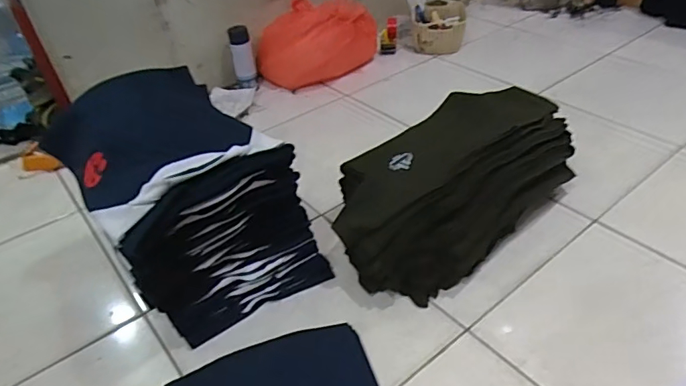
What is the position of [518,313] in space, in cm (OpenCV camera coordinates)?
(30.3, 20.8, 83.0)

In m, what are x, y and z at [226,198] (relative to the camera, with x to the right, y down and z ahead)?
(-0.174, 0.008, 0.721)

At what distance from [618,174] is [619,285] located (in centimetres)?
38.3

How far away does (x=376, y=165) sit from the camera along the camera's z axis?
0.949m

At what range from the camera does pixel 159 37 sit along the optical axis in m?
1.501

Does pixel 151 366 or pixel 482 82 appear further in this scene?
pixel 482 82

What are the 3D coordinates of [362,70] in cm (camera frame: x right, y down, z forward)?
(7.3, -45.3, 177.7)

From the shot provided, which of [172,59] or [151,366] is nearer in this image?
[151,366]

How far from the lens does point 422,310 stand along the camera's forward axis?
0.843 metres

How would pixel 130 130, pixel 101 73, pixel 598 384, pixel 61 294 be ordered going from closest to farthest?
pixel 598 384 < pixel 130 130 < pixel 61 294 < pixel 101 73

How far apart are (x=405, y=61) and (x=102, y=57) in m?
1.012

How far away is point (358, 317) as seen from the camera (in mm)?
834

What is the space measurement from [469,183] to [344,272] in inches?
11.39

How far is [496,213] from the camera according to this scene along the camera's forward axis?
0.915 m

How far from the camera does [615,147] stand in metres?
1.204

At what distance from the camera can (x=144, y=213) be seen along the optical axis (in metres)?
0.648

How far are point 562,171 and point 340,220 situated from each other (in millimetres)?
537

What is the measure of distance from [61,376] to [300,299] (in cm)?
40.9

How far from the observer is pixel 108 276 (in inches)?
41.27

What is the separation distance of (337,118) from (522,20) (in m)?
1.239

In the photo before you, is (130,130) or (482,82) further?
(482,82)

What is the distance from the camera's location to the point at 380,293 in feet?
2.859

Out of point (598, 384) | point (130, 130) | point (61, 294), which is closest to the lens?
point (598, 384)
